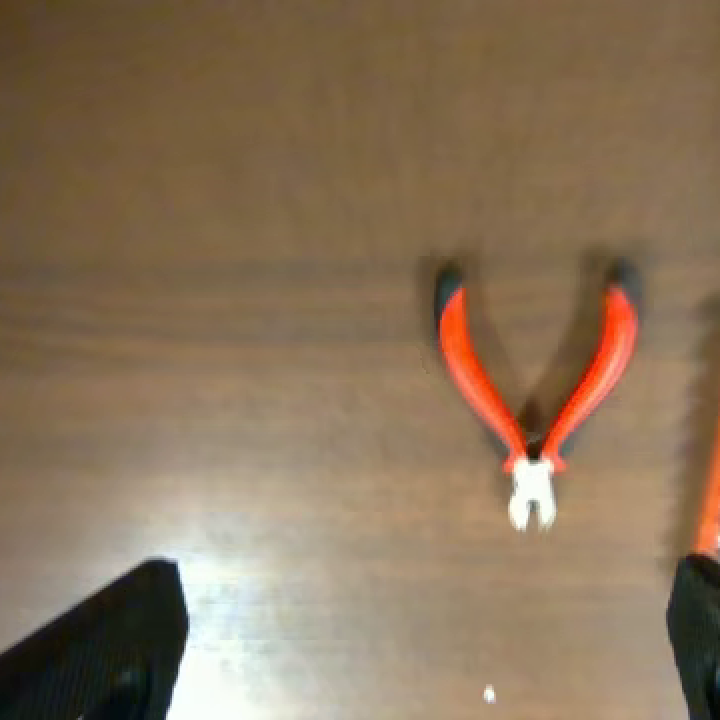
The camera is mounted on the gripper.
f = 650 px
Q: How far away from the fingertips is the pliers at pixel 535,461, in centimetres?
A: 17.6cm
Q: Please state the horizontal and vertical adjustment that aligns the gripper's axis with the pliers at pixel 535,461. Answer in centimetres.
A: 4.3cm to the right, 8.1cm down
